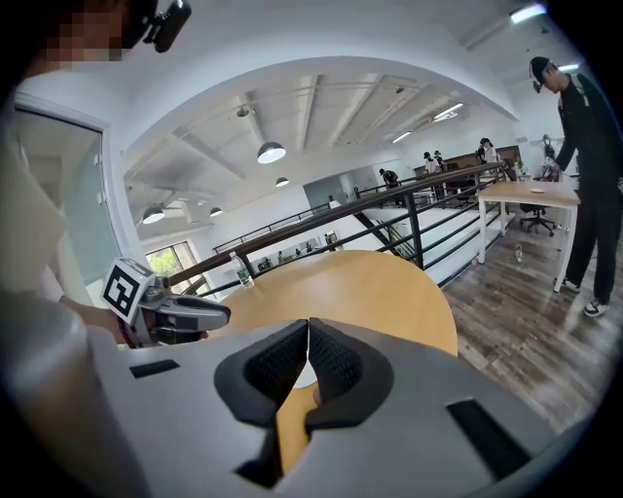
[request] How far are the plate at 304,376 and the surface at 361,173 from each other, in metres?
[reply] 7.57
[request] Depth reading at the surface at 198,187, in metres?
[reply] 4.46
[request] From the surface at 396,123, how far is the surface at 319,206, in metres?
[reply] 4.88
[request] Camera distance of the plate at 304,376, in metres?
[reply] 0.24
